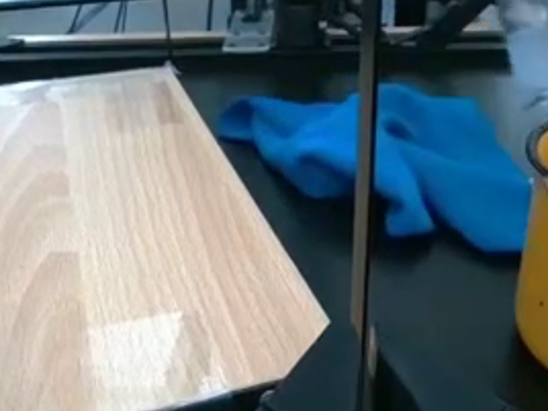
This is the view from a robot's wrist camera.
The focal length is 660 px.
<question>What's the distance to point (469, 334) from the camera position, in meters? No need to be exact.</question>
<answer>0.32 m.</answer>
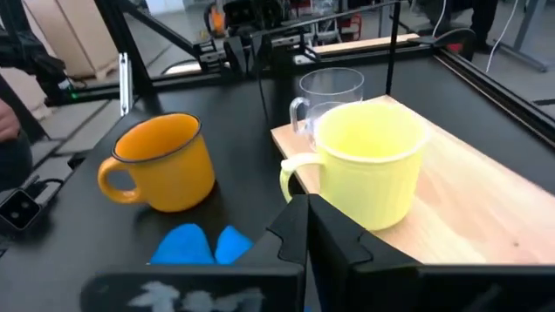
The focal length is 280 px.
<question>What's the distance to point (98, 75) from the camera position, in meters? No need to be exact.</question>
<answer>3.23 m.</answer>
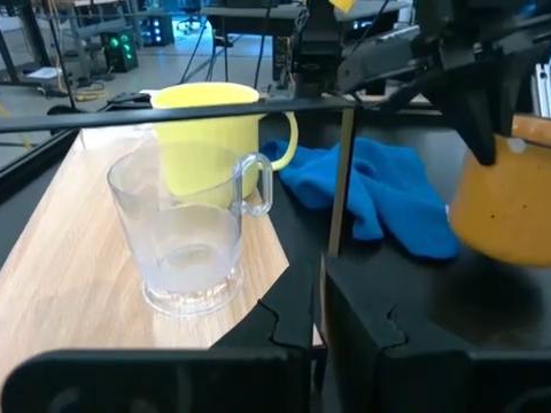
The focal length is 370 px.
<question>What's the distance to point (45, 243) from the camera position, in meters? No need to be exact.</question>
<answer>0.30 m.</answer>
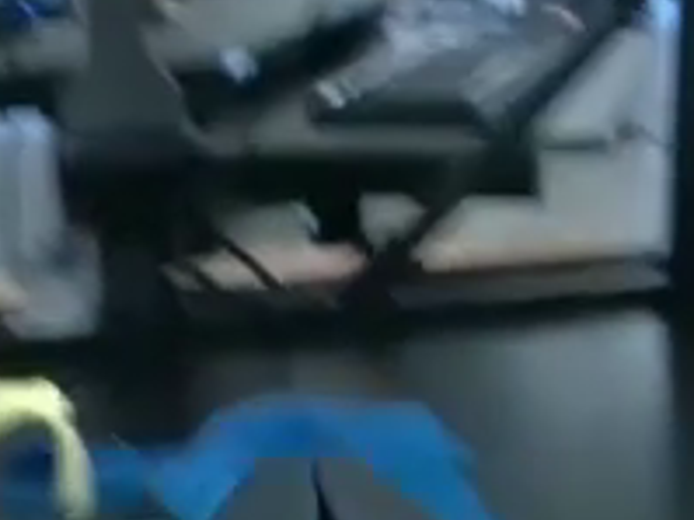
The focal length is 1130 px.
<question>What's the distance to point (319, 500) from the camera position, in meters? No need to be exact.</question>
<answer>0.09 m.</answer>
